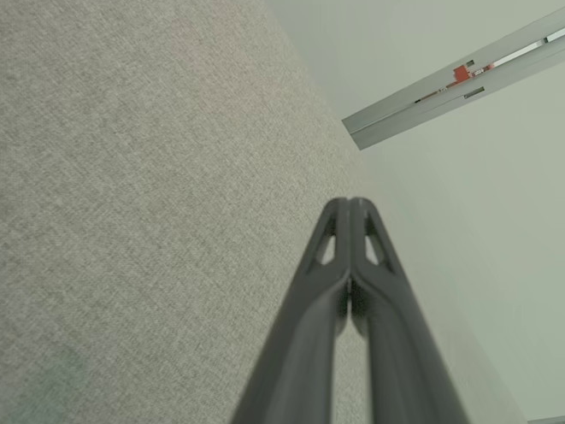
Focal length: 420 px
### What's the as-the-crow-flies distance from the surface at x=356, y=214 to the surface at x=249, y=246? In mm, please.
157 millimeters

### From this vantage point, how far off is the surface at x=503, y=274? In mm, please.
850 millimeters

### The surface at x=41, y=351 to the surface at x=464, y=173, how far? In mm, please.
746 millimeters

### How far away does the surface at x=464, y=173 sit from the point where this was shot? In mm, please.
752 millimeters

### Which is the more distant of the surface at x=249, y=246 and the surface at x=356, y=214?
the surface at x=249, y=246

